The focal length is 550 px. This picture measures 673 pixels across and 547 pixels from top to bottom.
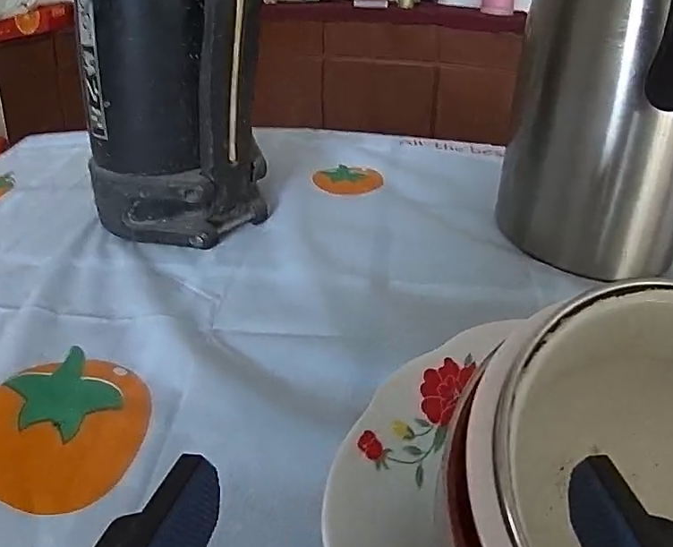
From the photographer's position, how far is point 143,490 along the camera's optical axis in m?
0.187

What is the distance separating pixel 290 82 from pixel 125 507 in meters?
1.966

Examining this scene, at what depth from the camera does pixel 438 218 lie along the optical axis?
36.4 cm

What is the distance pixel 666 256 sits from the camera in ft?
1.006

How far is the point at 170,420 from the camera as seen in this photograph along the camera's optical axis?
0.217m

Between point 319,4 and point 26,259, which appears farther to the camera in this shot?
point 319,4

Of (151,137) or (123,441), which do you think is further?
(151,137)

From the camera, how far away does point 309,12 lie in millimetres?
1827

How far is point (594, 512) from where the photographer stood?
86mm

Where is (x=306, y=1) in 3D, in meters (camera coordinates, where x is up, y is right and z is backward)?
(1.048, -0.134, -1.938)

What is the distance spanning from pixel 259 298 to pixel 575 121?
0.652ft

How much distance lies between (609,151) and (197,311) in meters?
0.239

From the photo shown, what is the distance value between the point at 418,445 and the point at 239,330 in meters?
0.128

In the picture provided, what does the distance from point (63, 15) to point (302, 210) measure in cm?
227.3

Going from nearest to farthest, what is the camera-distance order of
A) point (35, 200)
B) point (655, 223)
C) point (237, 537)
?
point (237, 537) < point (655, 223) < point (35, 200)

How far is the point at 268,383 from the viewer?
23.6 centimetres

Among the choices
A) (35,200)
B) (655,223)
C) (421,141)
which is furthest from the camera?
(421,141)

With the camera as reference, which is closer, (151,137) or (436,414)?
(436,414)

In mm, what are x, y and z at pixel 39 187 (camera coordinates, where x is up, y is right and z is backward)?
(78, -258, -425)

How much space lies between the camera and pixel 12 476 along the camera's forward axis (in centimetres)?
18.7

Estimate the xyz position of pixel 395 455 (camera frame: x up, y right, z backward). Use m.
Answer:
(-0.054, 0.017, -0.157)

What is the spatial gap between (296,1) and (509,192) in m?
1.926

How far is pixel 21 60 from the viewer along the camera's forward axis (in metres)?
2.036
